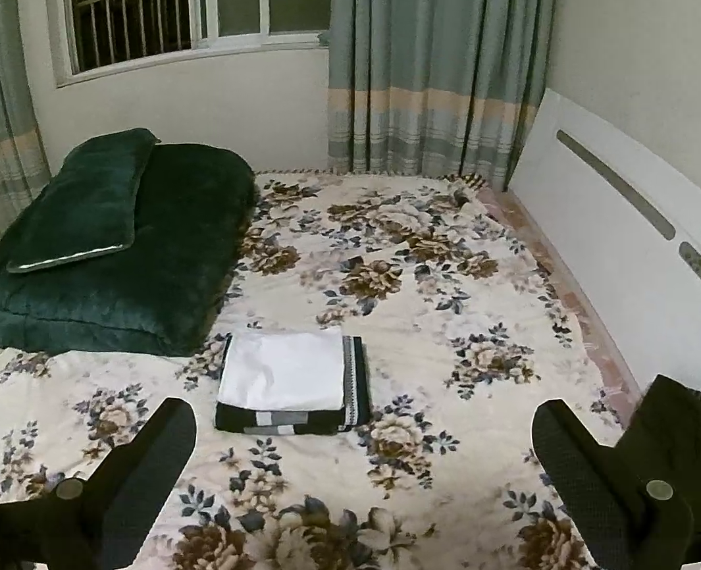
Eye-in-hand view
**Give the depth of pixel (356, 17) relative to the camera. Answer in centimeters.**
~127.0 cm

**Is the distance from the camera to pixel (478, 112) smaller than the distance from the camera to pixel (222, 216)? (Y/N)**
N

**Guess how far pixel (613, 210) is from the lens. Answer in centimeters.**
~98.2 cm

